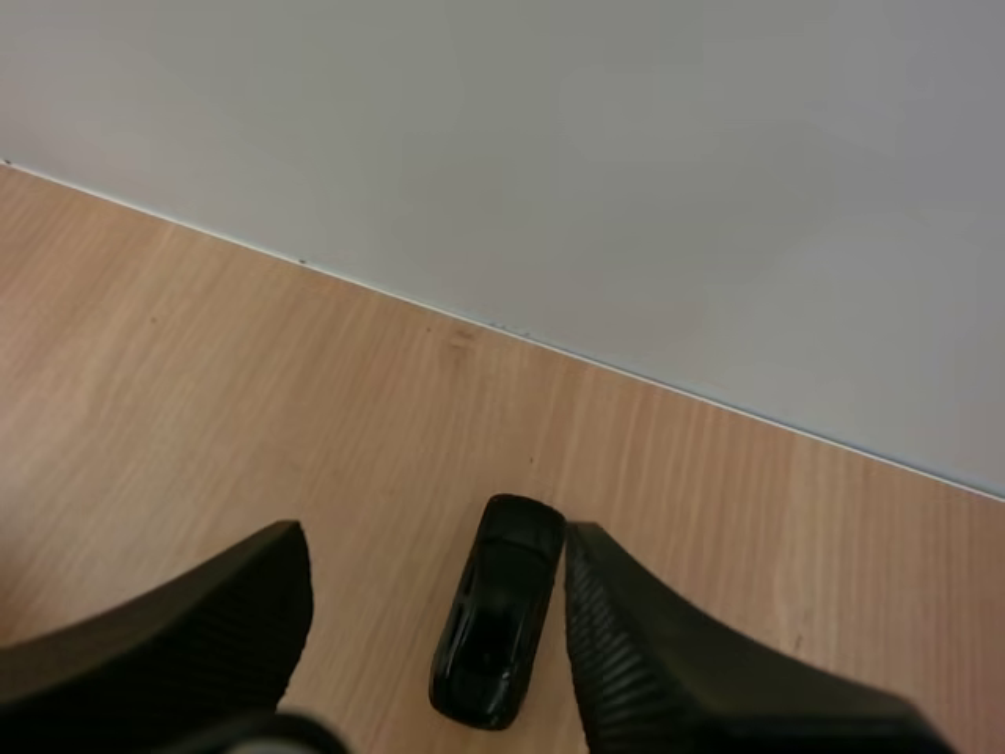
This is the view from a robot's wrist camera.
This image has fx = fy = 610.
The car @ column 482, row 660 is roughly 2.6 cm across.
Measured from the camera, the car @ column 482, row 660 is 16.6 cm away.
